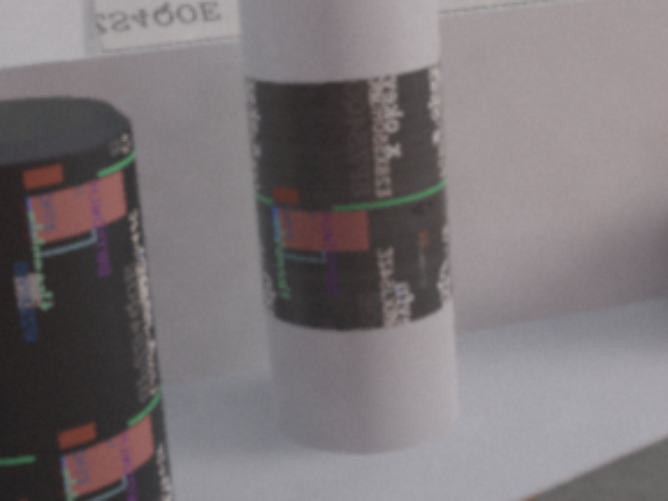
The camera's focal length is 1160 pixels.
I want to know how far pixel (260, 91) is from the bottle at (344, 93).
2.7 cm
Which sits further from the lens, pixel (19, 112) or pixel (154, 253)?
pixel (154, 253)
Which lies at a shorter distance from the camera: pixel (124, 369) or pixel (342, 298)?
pixel (124, 369)
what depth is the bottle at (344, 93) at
32.6 cm
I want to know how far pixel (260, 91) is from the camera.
33.8 cm
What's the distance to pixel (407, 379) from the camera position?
35.6 cm
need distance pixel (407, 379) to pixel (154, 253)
10.3 cm
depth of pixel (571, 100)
43.4 cm
